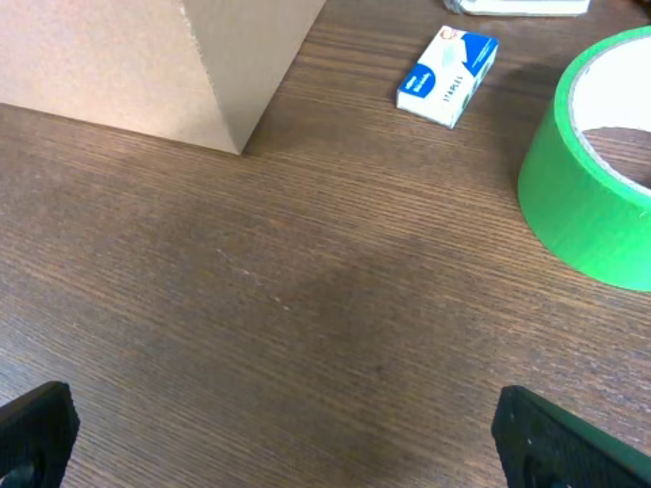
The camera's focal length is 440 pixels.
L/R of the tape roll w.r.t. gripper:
right
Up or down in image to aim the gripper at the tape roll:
up
